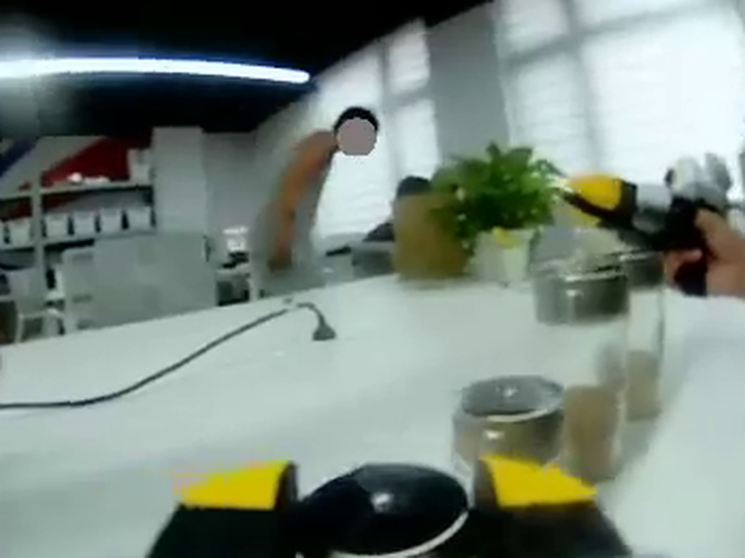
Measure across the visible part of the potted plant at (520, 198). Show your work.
Actual size ≈ 32.8 cm
Edge pixels: (457, 239), (558, 175)
Size in the image = sqrt((558 - 457)^2 + (239 - 175)^2) = 120 px
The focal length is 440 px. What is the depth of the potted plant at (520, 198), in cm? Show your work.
Depth = focal length * actual size / size in the image = 440 * 32.8 / 120 = 120.3 cm
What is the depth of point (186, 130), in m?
4.995
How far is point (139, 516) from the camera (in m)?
0.209
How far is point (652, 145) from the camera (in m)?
2.200
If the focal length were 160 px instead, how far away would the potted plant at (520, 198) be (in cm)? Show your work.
Depth = focal length * actual size / size in the image = 160 * 32.8 / 120 = 43.7 cm
